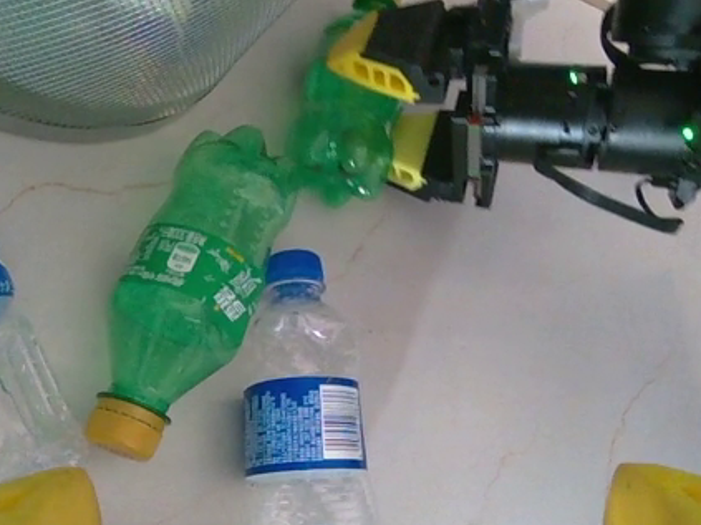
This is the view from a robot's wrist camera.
The crushed green bottle at (x=343, y=143) or pixel (x=37, y=441), farther from camera? the crushed green bottle at (x=343, y=143)
How much further from the lens than the yellow-capped green bottle at (x=199, y=282) is pixel (x=655, y=436), in inches? 9.8 inches
From this vantage point, how far off is pixel (x=342, y=275), in inches? 15.4 inches
distance from camera to pixel (x=683, y=486), in inches? 3.2 inches
How far off is pixel (x=335, y=24) from whoever took this picture, in inches? 16.0 inches
Along the viewing direction, how far away is pixel (x=385, y=341), in inches? 15.6 inches
Could you estimate how far pixel (x=35, y=204) is from the camera, in inches? 11.8 inches
How long would a straight line from the crushed green bottle at (x=343, y=143) to the yellow-capped green bottle at (x=199, y=282) be, in inches? 5.0 inches
